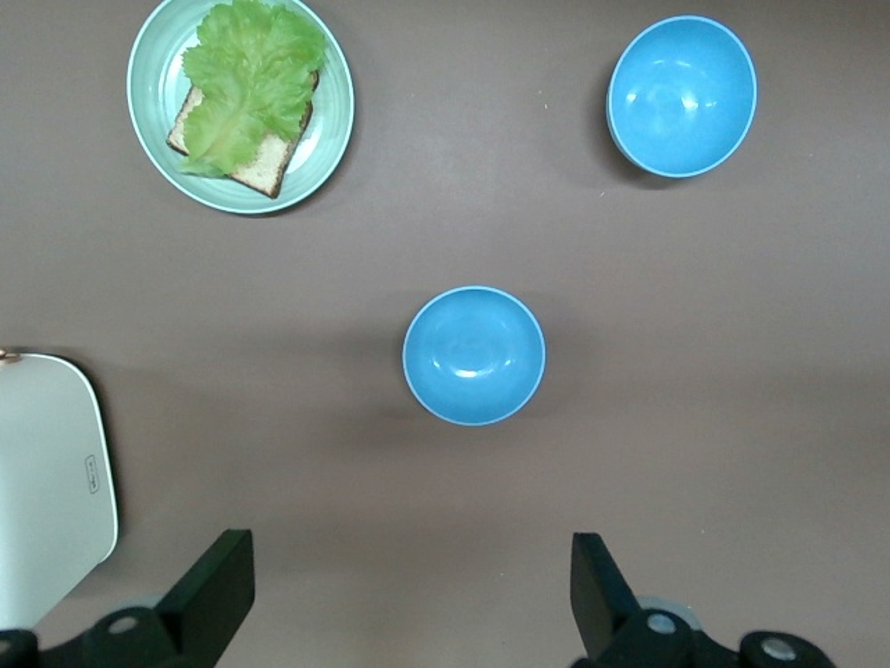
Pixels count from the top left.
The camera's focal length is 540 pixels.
How far is it, along the gripper's heading, from the fingertips to the muted blue bowl at (474,355)? Use a full sentence.
Looking down the gripper's axis, the fingertips are behind the muted blue bowl at (474,355) by 15.1 inches.
For the next grasp on the muted blue bowl at (474,355), shift left or shift right? Use a full sentence.
Relative to my fingers, the muted blue bowl at (474,355) is on my right.
